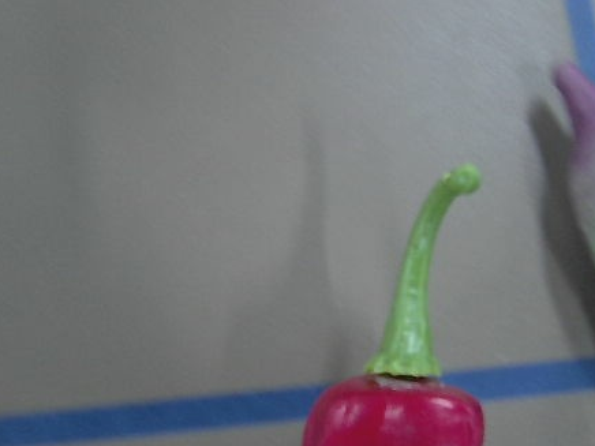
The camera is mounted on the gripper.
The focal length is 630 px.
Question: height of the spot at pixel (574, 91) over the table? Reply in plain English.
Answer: Its height is 2 centimetres.

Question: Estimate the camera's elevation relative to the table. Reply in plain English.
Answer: The camera is at 19 centimetres.

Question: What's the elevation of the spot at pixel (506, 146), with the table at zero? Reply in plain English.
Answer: It's 0 centimetres up.

